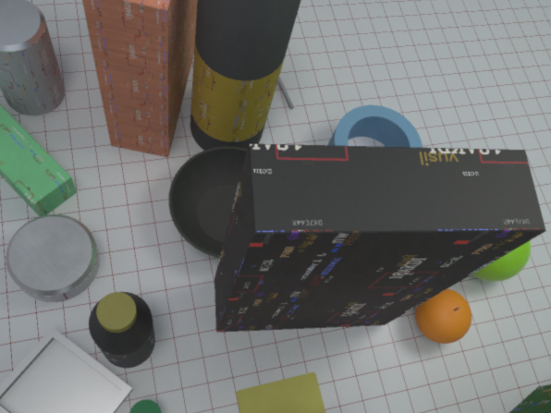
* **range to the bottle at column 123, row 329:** 17.6 inches
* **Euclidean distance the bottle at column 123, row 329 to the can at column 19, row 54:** 11.6 inches
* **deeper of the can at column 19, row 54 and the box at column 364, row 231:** the can
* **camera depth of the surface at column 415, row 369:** 24.1 inches
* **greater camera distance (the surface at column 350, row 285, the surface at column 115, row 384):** the surface at column 115, row 384
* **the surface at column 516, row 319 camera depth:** 25.8 inches
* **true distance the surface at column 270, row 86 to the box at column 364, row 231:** 10.8 inches
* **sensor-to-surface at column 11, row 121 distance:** 23.7 inches
